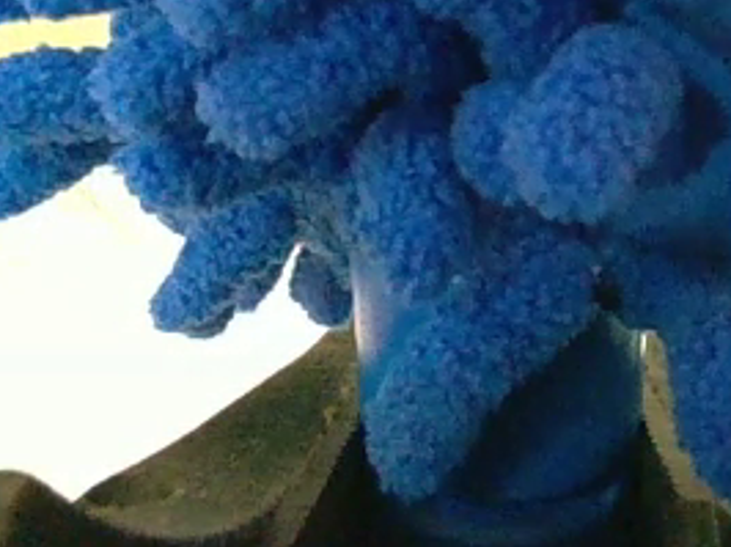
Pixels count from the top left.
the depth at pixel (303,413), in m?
It's 0.095m away.
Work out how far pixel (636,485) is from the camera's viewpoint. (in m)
It's roughly 0.091m from the lens.
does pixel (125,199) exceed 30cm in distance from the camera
Yes.
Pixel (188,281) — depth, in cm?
9.7cm from the camera.
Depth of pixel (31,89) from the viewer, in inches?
3.3in from the camera.
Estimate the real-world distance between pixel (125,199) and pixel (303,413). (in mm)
approx 310mm
